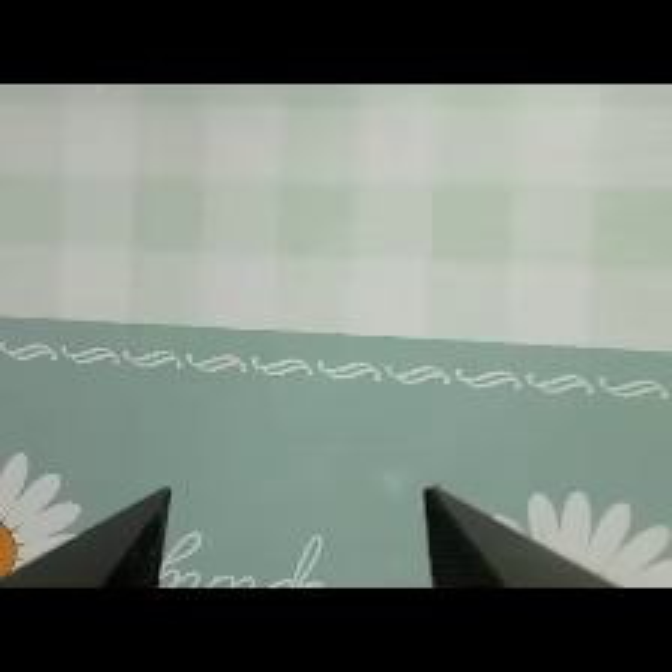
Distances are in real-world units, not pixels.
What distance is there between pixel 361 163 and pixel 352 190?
0.01m

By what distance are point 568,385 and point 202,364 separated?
19.1 centimetres

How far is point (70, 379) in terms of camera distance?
0.38m

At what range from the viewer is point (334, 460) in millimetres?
365

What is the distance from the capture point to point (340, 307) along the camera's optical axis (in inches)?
14.31

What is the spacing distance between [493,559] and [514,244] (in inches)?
9.49

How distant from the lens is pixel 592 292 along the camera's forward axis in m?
0.35

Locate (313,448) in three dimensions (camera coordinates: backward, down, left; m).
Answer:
(-0.366, 0.040, -0.012)

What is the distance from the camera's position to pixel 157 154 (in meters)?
0.38

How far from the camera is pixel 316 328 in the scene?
14.39 inches

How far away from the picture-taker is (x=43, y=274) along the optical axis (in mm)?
384

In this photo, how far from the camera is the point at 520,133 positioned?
0.35 metres

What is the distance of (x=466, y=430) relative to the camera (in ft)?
1.17

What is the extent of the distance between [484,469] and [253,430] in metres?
0.12

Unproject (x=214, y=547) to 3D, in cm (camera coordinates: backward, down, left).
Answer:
(-37.2, 9.4, 4.2)

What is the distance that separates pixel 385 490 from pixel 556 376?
0.10 m

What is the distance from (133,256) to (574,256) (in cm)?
23.2

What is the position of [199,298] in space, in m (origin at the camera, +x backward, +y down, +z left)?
(-0.373, -0.041, 0.050)
